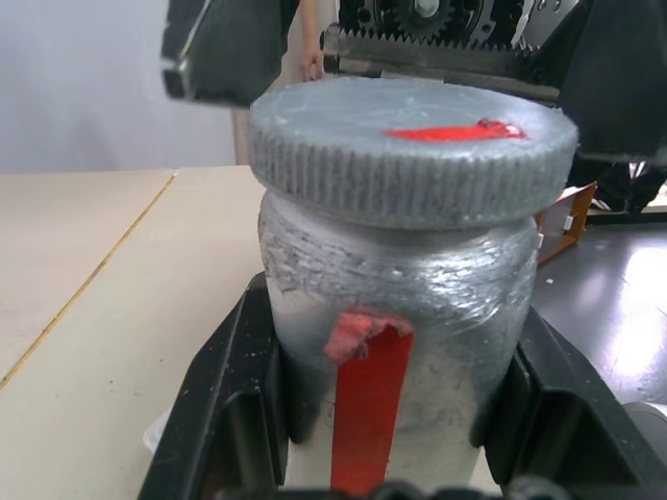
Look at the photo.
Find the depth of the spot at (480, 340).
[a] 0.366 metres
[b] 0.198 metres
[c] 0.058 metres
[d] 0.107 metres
[c]
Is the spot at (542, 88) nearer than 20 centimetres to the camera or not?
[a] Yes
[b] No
[a]
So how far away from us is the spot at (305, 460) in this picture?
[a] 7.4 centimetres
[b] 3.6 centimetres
[a]
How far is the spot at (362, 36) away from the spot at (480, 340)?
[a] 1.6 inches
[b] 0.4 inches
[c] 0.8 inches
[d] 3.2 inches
[d]
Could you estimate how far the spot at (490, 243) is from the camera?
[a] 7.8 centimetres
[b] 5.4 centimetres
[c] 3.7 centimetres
[b]
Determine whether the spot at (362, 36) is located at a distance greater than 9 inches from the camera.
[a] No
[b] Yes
[a]
